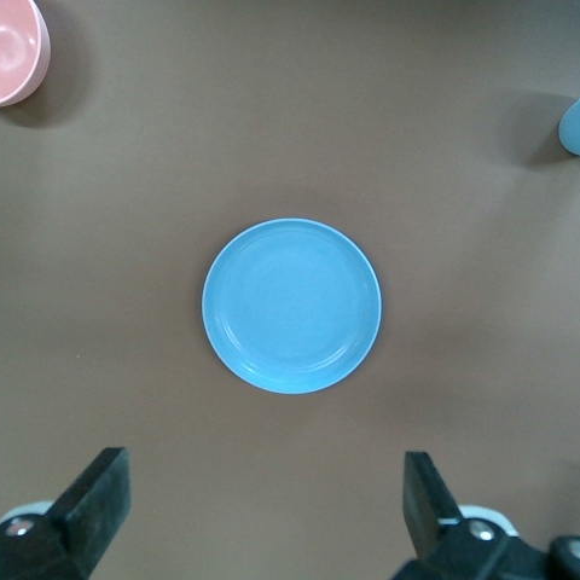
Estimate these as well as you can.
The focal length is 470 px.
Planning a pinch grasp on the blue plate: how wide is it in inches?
7.9 in
